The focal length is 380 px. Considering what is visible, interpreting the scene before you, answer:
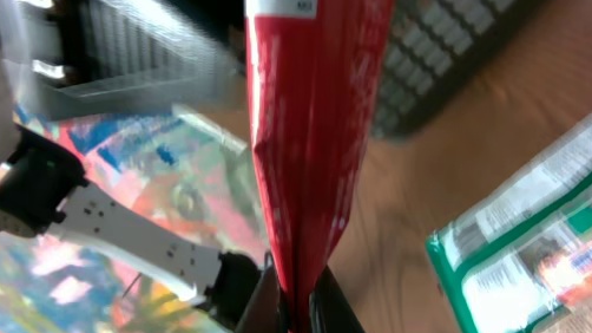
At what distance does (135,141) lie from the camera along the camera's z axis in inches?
41.01

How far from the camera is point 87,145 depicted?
3.407 feet

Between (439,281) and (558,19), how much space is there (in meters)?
0.357

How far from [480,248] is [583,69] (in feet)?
0.728

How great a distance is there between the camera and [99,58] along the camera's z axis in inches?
4.55

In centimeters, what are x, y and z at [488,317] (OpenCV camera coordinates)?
(16.4, 12.8, 33.1)

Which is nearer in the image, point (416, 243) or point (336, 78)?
point (336, 78)

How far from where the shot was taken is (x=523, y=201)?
0.368 meters

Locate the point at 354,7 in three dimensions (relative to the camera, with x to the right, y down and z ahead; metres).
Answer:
(0.011, -0.029, 0.069)

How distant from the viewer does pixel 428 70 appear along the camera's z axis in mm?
530

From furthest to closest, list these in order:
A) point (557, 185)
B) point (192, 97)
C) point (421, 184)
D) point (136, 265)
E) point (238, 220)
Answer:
point (238, 220)
point (421, 184)
point (136, 265)
point (557, 185)
point (192, 97)

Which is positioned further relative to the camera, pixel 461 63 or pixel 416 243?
pixel 461 63

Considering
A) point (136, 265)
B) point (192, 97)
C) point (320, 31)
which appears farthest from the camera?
point (136, 265)

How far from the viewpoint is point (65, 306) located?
132.5cm

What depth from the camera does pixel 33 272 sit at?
4.076ft

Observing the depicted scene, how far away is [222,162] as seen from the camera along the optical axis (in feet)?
3.562

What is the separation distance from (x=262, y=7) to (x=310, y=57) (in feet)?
0.042

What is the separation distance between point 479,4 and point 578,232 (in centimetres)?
31.9

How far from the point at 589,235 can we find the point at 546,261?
52 mm

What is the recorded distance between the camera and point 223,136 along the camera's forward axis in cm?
104.8

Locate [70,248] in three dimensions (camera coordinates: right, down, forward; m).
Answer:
(-0.724, 0.262, 1.213)

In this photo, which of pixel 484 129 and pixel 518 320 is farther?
pixel 484 129

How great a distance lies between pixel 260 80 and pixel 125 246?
1.401ft
